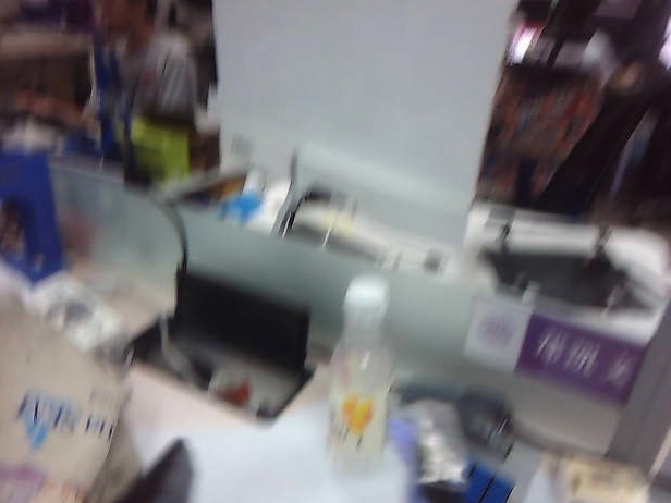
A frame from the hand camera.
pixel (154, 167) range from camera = 1010 mm
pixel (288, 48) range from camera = 772 mm
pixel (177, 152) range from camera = 1021 mm
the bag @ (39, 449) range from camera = 501 mm
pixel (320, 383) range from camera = 651 mm
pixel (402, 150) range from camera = 697 mm
